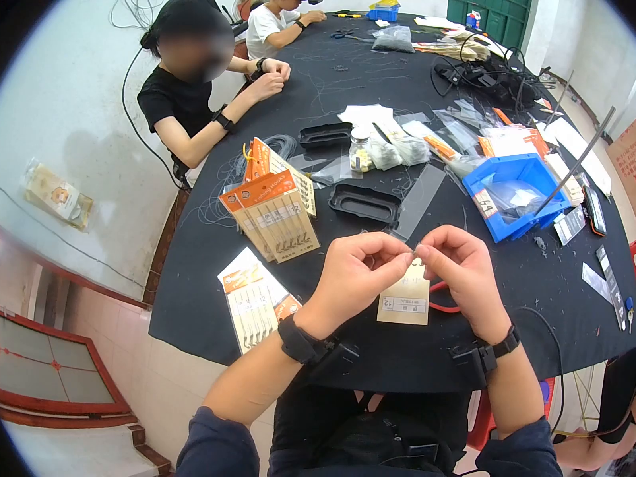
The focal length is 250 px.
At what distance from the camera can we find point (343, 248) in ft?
0.810

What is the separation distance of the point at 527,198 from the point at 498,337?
0.254m

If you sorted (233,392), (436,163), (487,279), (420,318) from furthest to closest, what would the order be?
1. (436,163)
2. (420,318)
3. (233,392)
4. (487,279)

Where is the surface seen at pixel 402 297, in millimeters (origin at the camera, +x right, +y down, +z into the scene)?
(115, 80, 314)

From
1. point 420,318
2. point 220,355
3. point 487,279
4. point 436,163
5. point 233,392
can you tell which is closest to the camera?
point 487,279

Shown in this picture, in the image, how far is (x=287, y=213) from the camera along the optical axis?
325mm

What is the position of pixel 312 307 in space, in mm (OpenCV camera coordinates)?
(-7, 74, 254)

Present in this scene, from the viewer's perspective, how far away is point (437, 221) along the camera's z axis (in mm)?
364

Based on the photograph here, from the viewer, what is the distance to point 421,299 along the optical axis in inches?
12.01

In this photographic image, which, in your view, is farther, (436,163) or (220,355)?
(436,163)

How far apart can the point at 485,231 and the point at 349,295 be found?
27.6cm

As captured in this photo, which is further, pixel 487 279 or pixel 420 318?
pixel 420 318

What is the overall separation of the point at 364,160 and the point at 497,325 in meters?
0.338

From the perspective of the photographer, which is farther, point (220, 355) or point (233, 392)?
point (220, 355)

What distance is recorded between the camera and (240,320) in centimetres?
34.1

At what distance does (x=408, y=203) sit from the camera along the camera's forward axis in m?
0.387

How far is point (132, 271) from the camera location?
979mm

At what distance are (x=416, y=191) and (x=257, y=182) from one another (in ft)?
0.878

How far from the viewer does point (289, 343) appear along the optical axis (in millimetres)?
247

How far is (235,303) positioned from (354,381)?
0.211 metres

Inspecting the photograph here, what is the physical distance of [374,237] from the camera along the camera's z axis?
24.9 cm

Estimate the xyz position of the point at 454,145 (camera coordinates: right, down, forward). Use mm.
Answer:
(278, -199, 426)

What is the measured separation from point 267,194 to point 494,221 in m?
0.339
